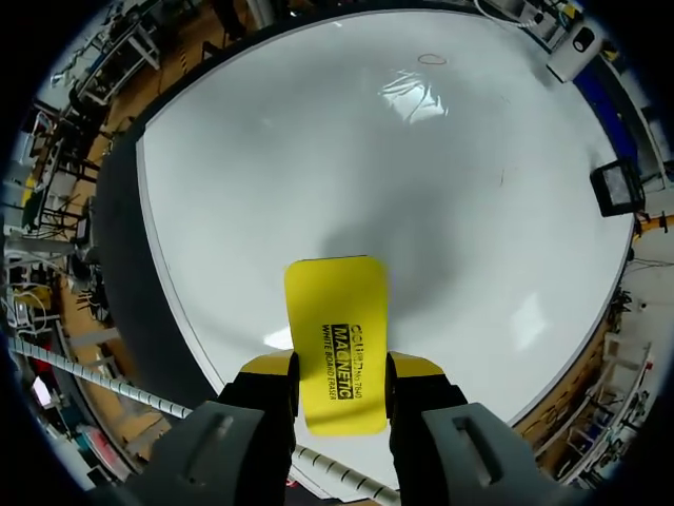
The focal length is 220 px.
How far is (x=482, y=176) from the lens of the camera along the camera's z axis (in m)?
0.163

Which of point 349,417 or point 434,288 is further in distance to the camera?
point 434,288

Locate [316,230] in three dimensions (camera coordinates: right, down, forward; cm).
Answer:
(-2.0, -2.1, 16.7)

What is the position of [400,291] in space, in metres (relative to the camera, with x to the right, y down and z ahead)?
(0.044, 0.025, 0.163)

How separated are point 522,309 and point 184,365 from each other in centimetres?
34.3

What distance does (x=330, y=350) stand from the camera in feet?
0.311

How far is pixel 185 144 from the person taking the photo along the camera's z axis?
0.175m

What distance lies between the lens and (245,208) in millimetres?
169

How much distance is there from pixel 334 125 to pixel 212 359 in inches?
9.44

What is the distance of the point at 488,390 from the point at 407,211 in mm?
192

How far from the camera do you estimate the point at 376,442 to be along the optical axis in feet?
0.519

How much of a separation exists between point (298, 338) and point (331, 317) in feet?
0.061

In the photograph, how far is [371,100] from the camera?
169 mm

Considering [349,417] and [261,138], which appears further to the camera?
[261,138]

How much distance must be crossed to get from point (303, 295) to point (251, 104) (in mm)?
205

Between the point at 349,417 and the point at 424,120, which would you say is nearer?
the point at 349,417

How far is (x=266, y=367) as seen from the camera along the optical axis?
0.081m

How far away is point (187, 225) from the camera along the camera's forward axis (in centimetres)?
17.1

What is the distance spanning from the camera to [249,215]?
0.169m

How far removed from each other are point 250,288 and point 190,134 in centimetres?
18.8

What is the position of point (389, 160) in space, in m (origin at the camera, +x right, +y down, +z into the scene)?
(0.038, -0.079, 0.167)
